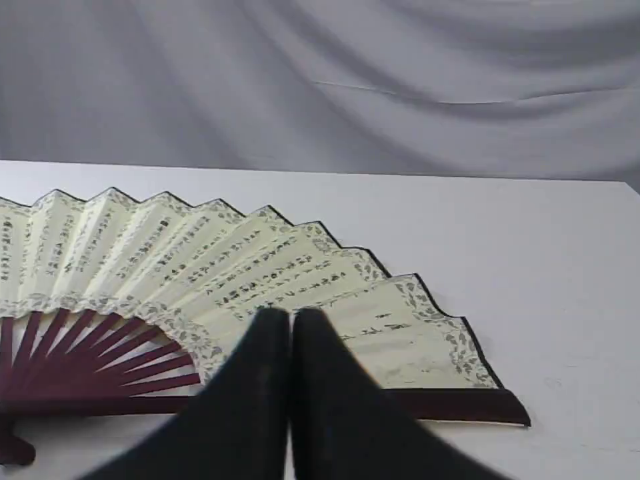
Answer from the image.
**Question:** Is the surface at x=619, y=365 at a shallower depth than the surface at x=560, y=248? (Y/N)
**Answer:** Y.

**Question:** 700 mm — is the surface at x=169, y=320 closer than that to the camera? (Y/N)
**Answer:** Y.

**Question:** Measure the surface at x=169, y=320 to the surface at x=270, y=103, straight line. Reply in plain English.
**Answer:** In the real scene, the surface at x=169, y=320 and the surface at x=270, y=103 are separated by 623 mm, point to point.

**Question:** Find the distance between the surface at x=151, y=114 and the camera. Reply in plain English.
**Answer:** From where the picture was taken, the surface at x=151, y=114 is about 1001 mm away.

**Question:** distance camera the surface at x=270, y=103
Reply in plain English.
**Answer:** From the lens, the surface at x=270, y=103 is about 982 mm away.

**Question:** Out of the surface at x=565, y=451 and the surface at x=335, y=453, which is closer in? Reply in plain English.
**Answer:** Looking at the surface at x=565, y=451 and the surface at x=335, y=453, the camera sits closer to the surface at x=335, y=453.

